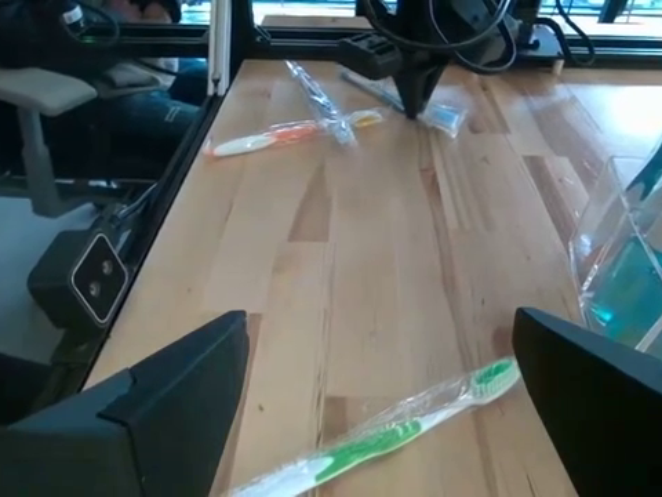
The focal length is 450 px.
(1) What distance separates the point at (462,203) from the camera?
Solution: 36.8cm, roughly.
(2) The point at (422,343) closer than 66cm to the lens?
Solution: yes
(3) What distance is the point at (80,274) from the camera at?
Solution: Its depth is about 24.9cm.
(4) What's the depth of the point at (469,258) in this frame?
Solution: 32.1cm or so.
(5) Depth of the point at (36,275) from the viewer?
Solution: The point at (36,275) sits about 24.3cm away.
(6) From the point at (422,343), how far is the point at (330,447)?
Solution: About 8.5cm, straight-line.
